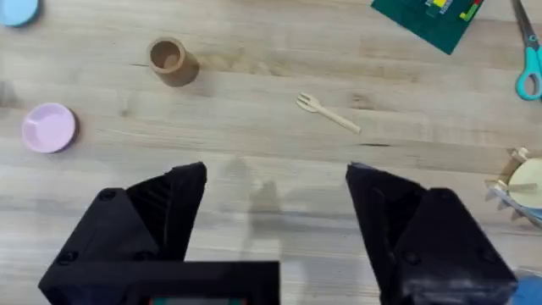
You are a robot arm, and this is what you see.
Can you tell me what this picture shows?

A black two-fingered gripper is above a light wooden surface with a small wooden fork, a brown cylindrical cup, a pinkish-purple round dish, teal-handled scissors and a few other items around the edges.

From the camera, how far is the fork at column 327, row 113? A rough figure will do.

approx. 20 in

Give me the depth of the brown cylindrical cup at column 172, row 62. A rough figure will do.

approx. 19 in

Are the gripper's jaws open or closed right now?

They're open.

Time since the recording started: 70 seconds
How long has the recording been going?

70 seconds.

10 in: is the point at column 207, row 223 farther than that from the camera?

yes

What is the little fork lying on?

The light wooden surface.

